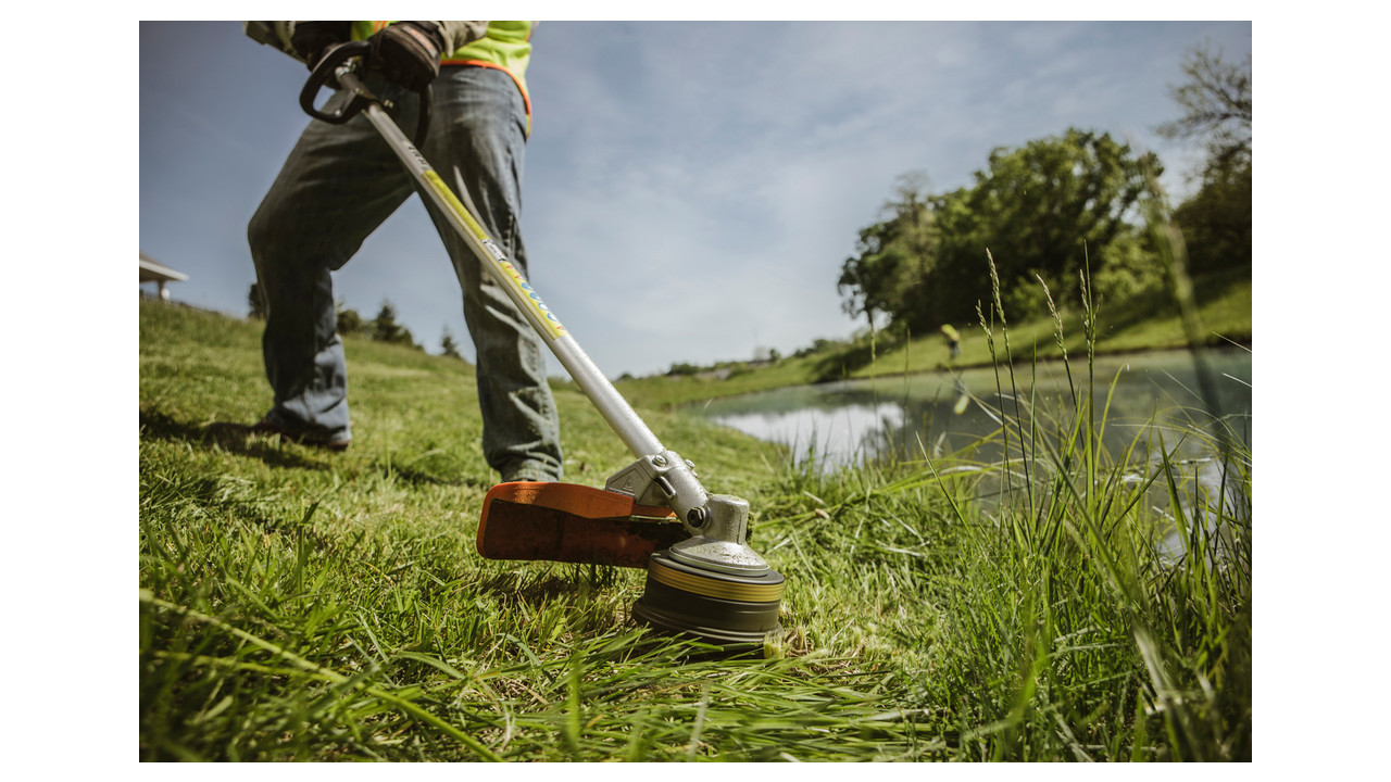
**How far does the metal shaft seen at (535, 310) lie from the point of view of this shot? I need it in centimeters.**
97.3

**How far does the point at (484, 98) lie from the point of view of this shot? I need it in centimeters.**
129.8

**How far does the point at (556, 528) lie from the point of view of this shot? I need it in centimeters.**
86.6

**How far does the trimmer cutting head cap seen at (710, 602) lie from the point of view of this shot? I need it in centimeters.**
73.0

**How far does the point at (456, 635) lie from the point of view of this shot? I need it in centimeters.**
72.2

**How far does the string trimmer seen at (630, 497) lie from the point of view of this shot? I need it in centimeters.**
83.1

